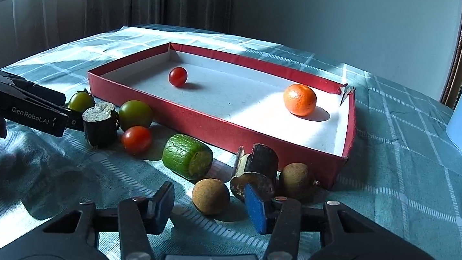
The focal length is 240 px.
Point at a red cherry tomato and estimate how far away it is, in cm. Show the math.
Position in the image: (178, 74)
Endpoints: (173, 85), (182, 67)
Size in the image = sqrt((182 - 173)^2 + (85 - 67)^2) = 20 px
Actual size ≈ 2.8 cm
Depth = focal length * actual size / size in the image = 240 * 2.8 / 20 = 33.6 cm
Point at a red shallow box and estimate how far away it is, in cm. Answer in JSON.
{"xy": [228, 104], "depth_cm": 30.4}
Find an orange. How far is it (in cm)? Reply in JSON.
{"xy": [300, 98], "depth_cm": 27.6}
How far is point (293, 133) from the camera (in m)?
0.260
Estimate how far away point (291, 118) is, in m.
0.286
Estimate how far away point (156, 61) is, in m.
0.405
